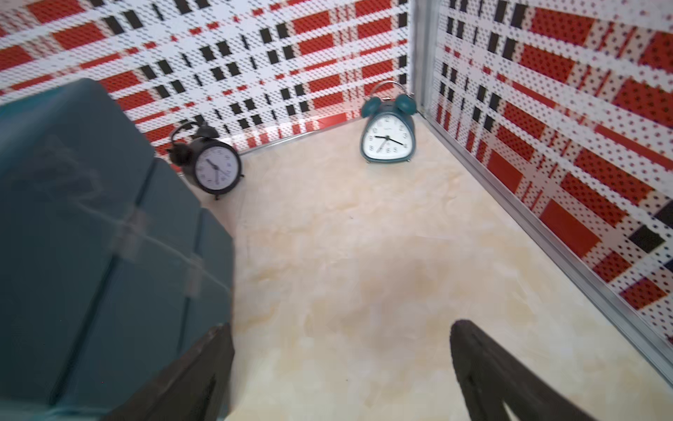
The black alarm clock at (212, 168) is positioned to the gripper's left.
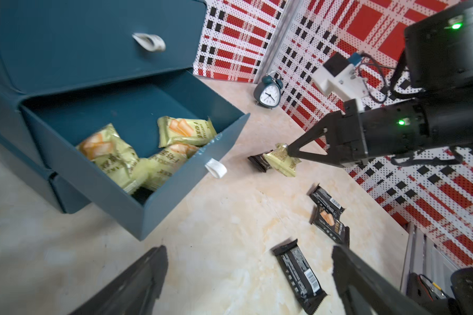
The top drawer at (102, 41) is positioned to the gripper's left.
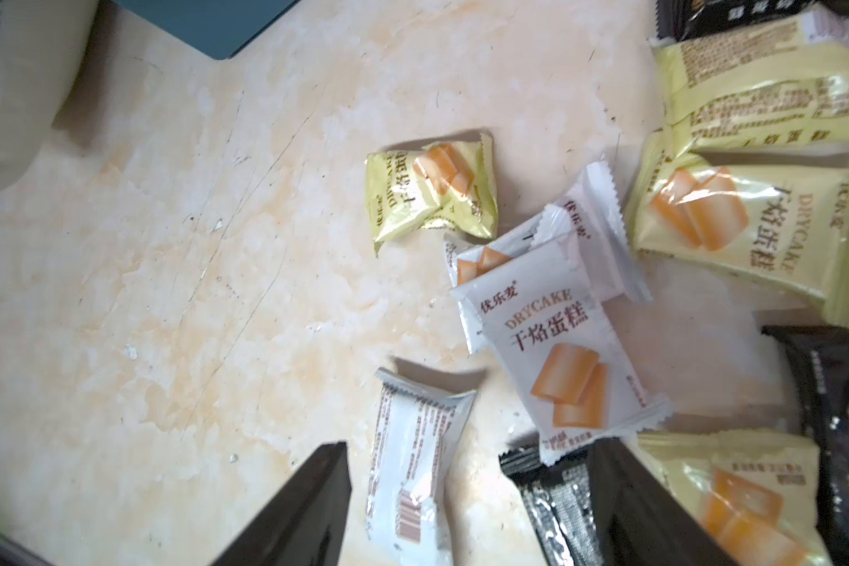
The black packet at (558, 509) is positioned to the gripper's right.
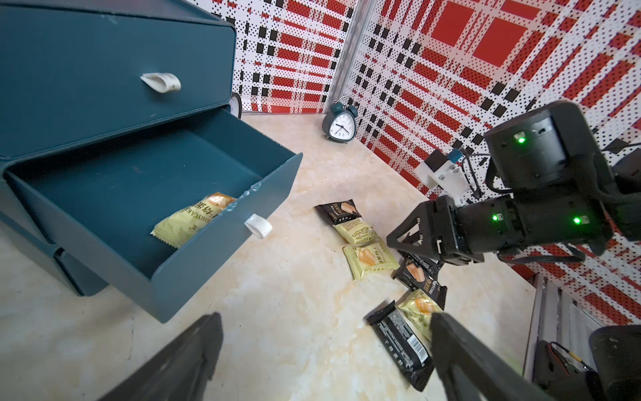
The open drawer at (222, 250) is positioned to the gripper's left.
